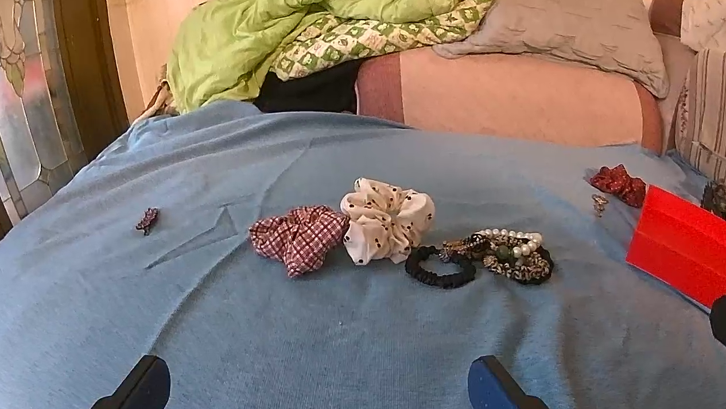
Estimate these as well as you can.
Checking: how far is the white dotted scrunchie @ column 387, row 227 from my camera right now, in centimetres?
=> 28.4
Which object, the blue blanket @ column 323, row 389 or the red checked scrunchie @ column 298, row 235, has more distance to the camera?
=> red checked scrunchie
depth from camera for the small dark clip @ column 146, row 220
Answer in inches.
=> 15.0
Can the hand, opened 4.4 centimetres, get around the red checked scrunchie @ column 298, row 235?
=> no
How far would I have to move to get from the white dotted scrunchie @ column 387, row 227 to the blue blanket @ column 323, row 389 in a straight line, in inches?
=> 5.6
